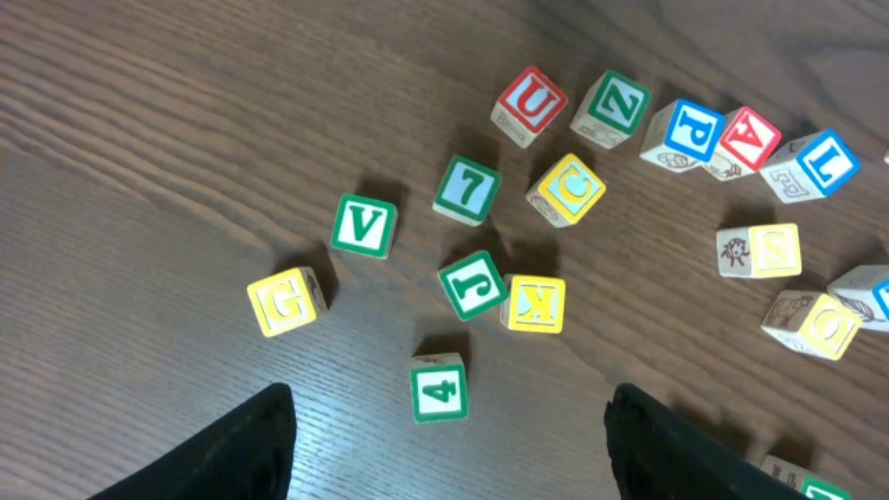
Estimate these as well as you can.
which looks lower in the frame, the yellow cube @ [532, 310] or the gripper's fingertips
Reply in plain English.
The gripper's fingertips are lower in the frame.
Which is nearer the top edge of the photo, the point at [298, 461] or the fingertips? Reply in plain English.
The fingertips are closer to the top edge than the point at [298, 461].
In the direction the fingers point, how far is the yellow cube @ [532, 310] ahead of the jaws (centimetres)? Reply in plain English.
The gripper's remaining advance to be level with the yellow cube @ [532, 310] is 14cm.
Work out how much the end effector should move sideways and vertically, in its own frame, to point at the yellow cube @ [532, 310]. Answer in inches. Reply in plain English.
The alignment correction needed for the yellow cube @ [532, 310] in the gripper's own frame is 2in right and 3in down.
